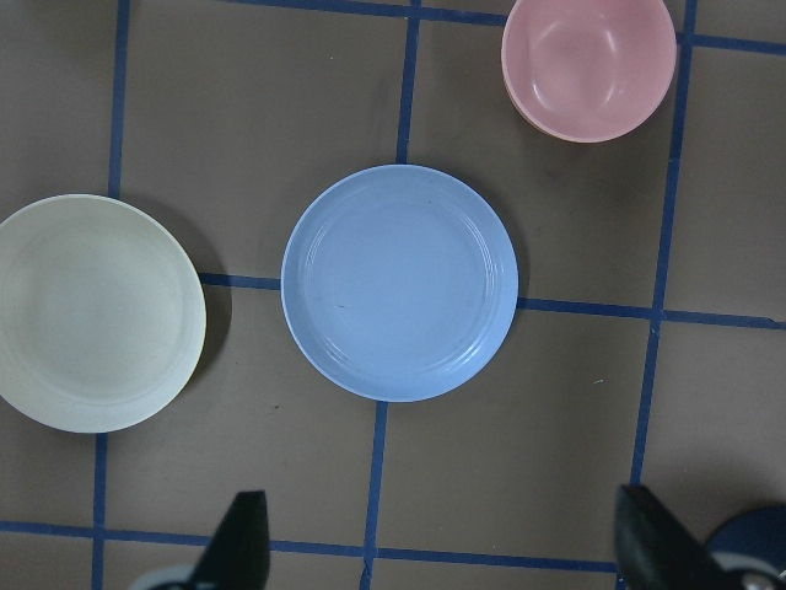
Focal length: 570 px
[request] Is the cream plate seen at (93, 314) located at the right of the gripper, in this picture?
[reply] No
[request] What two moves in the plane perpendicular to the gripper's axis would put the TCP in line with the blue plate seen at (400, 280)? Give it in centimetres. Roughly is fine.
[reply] Left: 1 cm, up: 3 cm
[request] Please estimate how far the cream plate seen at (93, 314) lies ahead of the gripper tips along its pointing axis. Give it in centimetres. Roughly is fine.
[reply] Roughly 34 cm
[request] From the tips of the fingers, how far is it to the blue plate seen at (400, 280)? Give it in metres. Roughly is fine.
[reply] Roughly 0.35 m
